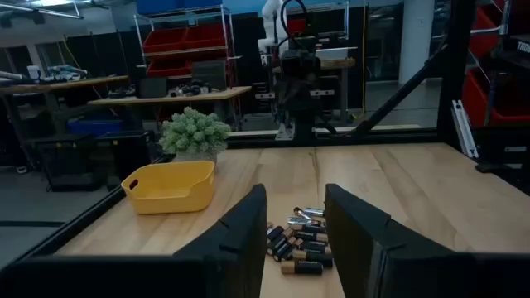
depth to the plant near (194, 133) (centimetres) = 56.6
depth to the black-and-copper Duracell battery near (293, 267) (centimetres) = 31.4
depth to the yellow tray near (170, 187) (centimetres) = 54.7
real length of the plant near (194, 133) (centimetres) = 14.6
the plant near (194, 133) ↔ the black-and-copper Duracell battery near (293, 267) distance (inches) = 14.1
